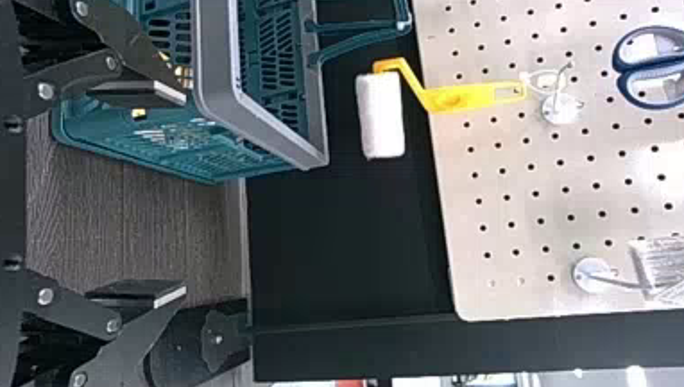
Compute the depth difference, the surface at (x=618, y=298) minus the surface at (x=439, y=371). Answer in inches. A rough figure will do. Approximately -2 in
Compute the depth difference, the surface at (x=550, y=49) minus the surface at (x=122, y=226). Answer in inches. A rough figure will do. Approximately 3 in
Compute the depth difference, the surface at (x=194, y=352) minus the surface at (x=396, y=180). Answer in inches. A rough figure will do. Approximately -3 in
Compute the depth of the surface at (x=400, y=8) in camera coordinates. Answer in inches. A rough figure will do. Approximately 16 in
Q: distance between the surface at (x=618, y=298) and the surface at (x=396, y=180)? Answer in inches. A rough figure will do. Approximately 10 in
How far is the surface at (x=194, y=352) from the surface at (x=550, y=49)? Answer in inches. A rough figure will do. Approximately 20 in
